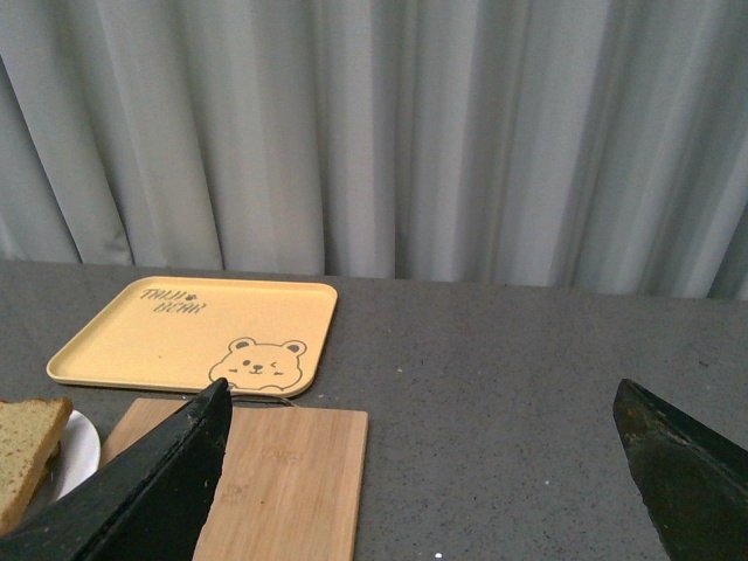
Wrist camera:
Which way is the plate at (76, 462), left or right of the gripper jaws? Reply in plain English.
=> Confirmed: left.
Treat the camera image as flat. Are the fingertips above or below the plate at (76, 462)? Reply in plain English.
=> In the camera image, the fingertips are above the plate at (76, 462).
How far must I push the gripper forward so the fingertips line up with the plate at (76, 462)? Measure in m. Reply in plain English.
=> Estimated 0.190 m.
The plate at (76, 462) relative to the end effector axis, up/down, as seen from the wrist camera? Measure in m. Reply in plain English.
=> A correction of 0.259 m down.
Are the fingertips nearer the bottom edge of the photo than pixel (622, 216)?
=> Yes.
